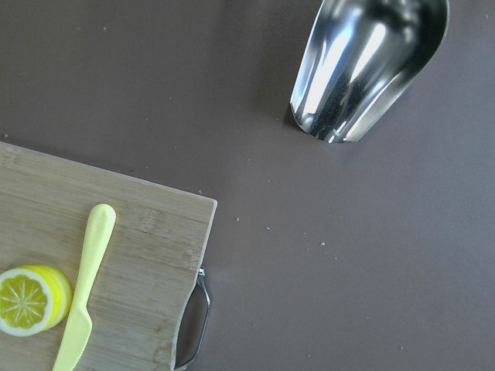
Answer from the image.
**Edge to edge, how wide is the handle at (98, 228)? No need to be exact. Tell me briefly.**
Close to 18 mm.

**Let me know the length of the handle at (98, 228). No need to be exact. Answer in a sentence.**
I'd say 93 mm.

